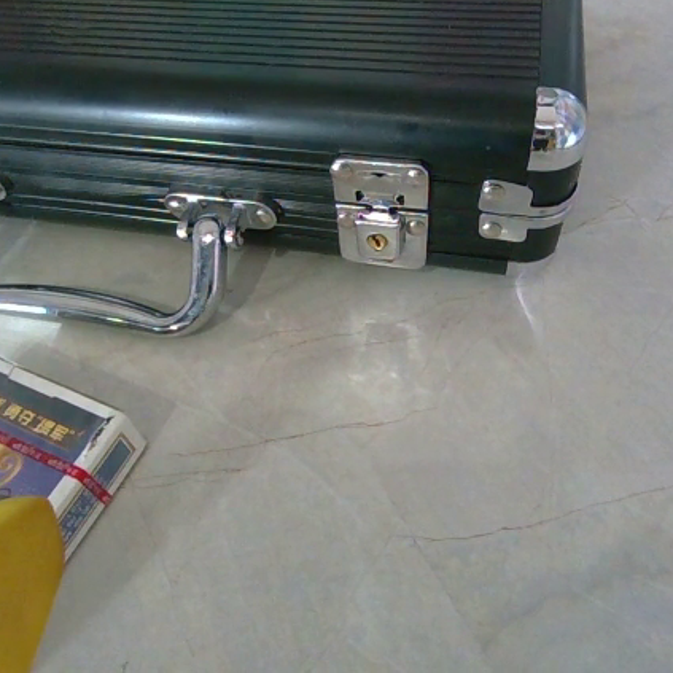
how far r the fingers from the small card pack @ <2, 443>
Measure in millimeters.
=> 112 mm.
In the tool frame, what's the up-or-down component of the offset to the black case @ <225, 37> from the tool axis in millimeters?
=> Up 59 mm.
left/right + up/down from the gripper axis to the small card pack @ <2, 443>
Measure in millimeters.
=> Left 92 mm, down 31 mm.
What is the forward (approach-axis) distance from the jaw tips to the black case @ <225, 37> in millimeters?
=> 128 mm.
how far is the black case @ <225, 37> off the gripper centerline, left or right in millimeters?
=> Left 42 mm.
